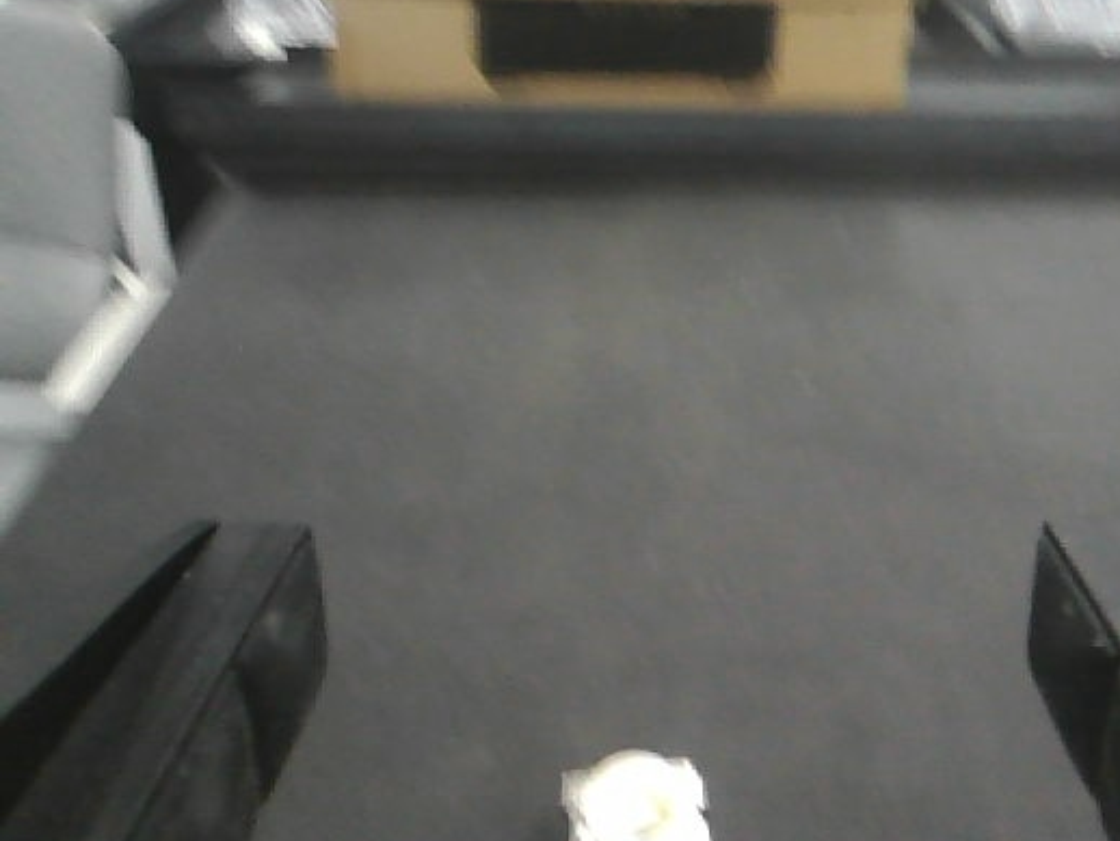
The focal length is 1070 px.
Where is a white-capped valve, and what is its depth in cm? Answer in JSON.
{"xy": [636, 801], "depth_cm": 35.8}
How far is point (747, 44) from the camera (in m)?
0.89
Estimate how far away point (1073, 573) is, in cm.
9.5
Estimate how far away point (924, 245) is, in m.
0.85
